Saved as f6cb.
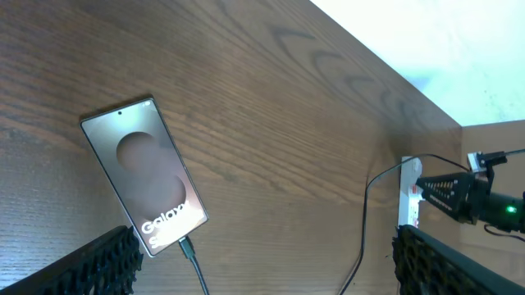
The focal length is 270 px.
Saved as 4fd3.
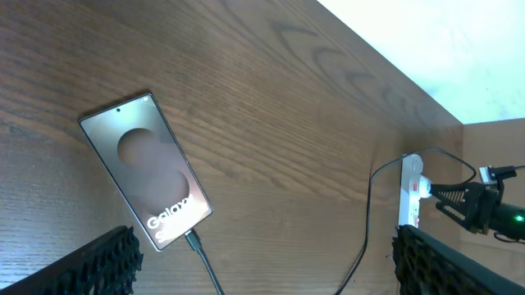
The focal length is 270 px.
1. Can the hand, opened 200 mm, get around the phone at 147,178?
yes
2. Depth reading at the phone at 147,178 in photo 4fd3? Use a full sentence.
The camera sees the phone at 147,178 in photo 4fd3 at a depth of 292 mm.
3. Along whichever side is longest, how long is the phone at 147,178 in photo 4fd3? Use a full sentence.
The maximum extent of the phone at 147,178 in photo 4fd3 is roughly 163 mm.
